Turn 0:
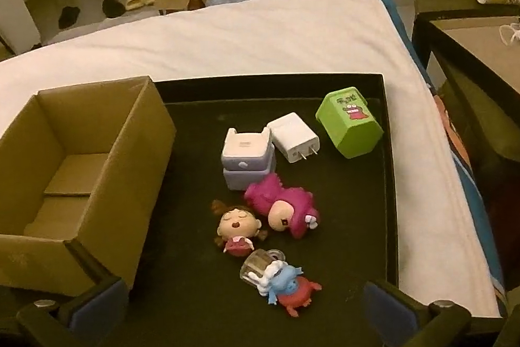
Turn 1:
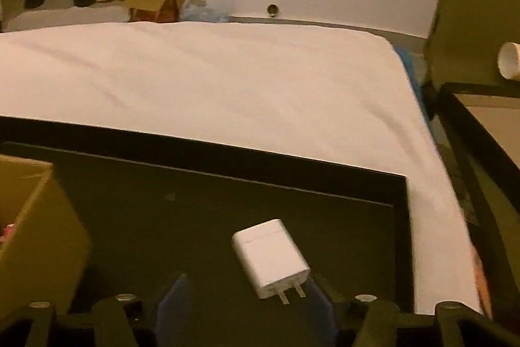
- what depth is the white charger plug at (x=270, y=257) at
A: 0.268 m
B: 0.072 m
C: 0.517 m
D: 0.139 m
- A
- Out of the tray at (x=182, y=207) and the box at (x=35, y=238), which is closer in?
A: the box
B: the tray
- A
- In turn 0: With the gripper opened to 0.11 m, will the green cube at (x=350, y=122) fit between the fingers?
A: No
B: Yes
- B
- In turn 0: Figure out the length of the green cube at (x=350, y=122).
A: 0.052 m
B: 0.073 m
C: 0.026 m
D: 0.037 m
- B
